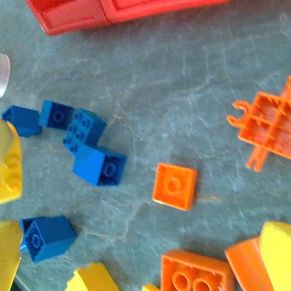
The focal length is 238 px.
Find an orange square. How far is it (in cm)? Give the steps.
Pixel: (174, 186)
Endpoints: (154, 183), (195, 190)
Apparent size = sqrt((195 - 154)^2 + (190 - 183)^2) = 42 px
Real size ≈ 3.4 cm
Depth = focal length * real size / apparent size = 238 * 3.4 / 42 = 19.3 cm
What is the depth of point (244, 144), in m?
0.172
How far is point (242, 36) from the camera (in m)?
0.182
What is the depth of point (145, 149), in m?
0.227
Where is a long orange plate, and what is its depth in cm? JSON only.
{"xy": [287, 130], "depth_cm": 14.8}
